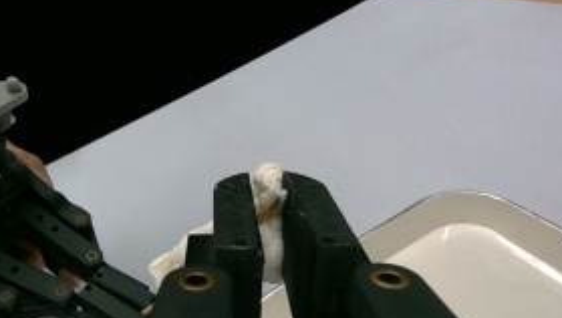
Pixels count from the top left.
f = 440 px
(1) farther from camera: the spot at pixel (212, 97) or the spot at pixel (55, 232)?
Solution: spot at pixel (212, 97)
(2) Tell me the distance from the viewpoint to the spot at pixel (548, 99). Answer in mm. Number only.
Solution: 312
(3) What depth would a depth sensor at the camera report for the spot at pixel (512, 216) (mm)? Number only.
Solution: 222
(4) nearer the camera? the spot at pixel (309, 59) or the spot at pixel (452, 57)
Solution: spot at pixel (452, 57)
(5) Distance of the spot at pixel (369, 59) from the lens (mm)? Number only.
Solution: 445
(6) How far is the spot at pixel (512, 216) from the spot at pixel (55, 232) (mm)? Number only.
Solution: 219
